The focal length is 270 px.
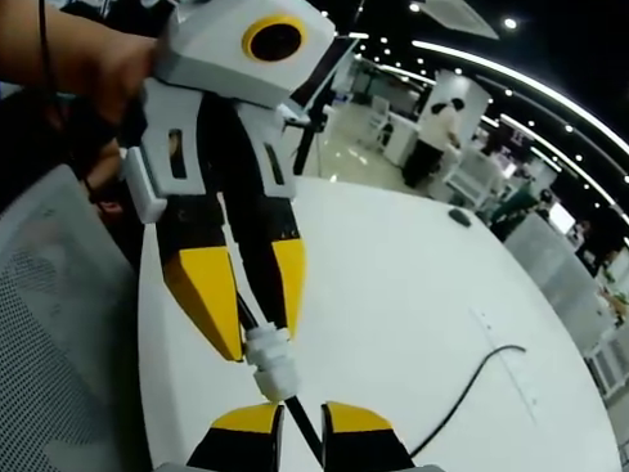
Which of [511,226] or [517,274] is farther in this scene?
[511,226]

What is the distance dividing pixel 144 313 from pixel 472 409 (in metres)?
0.472

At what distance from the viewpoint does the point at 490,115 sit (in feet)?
15.812

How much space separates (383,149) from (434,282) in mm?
4163

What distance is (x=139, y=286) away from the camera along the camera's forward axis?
28.6 cm

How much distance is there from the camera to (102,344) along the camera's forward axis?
0.202 metres

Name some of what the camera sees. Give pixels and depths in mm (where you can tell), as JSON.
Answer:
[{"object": "thin dark cable", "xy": [305, 427]}, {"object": "gland", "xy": [269, 362], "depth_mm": 99}]

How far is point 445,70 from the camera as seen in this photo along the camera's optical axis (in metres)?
4.605

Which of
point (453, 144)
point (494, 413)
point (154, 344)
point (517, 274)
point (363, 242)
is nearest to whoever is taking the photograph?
point (154, 344)

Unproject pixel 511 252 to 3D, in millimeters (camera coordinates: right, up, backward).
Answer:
(835, -38, -933)

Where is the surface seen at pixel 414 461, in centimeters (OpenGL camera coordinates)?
(12.4, -25.0, -21.7)

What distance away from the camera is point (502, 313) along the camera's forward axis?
21.08 inches

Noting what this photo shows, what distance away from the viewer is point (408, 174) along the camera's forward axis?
3574 millimetres

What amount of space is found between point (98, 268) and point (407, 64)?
675.5 centimetres

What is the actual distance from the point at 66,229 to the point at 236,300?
0.252 meters

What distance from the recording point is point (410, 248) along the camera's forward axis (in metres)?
0.590

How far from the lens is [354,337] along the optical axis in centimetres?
34.1

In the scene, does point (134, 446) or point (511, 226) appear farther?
point (511, 226)
